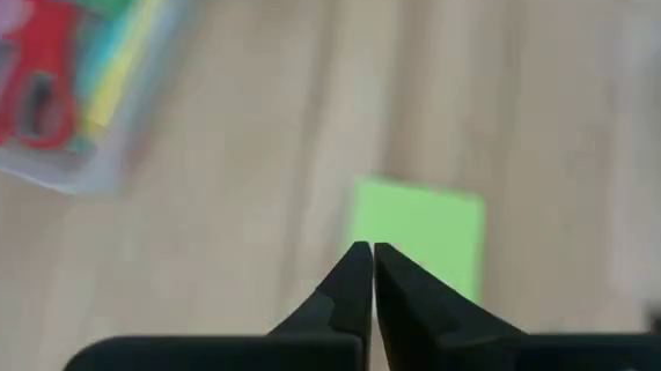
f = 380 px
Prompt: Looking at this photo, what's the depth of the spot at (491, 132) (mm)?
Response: ~222 mm.

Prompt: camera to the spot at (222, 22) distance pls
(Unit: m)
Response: ~0.240 m.

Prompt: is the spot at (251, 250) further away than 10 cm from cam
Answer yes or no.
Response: Yes.

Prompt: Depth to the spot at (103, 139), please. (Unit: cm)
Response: ~22.4 cm.

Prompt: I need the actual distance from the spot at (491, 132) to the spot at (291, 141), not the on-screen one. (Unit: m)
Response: ~0.120 m.

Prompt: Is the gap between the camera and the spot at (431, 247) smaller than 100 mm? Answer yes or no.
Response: No.

